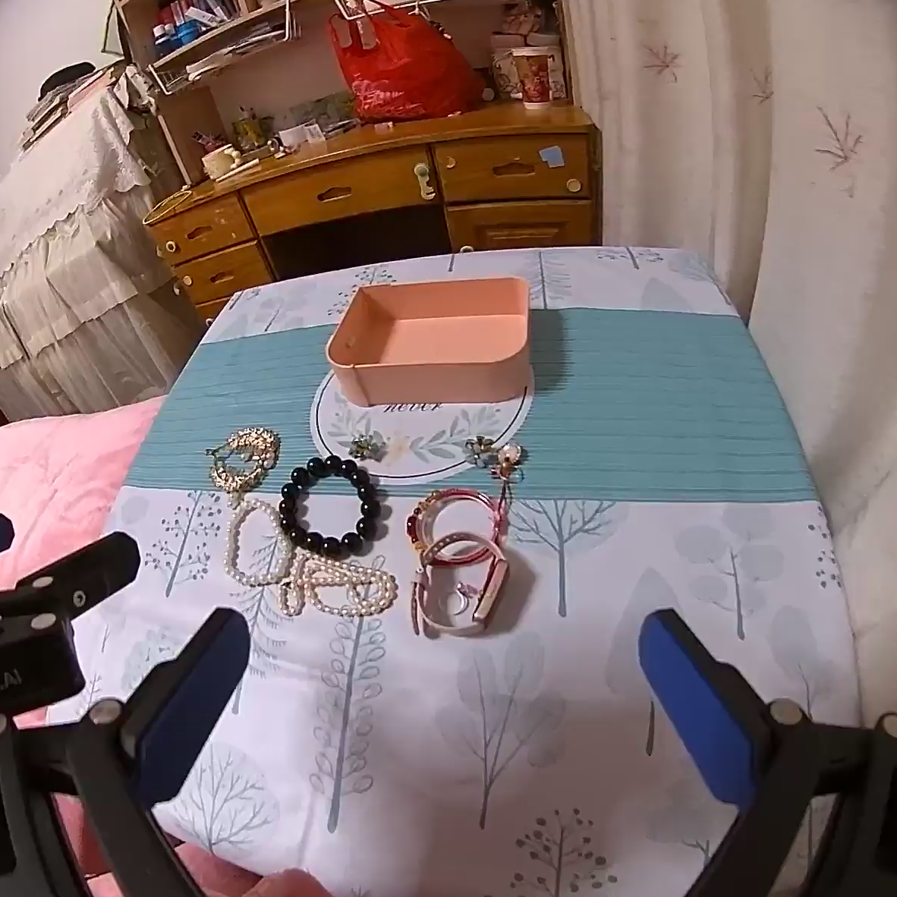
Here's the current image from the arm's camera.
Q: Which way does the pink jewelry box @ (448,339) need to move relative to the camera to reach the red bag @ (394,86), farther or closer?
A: farther
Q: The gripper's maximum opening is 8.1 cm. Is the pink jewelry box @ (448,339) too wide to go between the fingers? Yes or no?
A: yes
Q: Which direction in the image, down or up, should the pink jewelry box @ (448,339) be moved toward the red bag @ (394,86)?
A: up
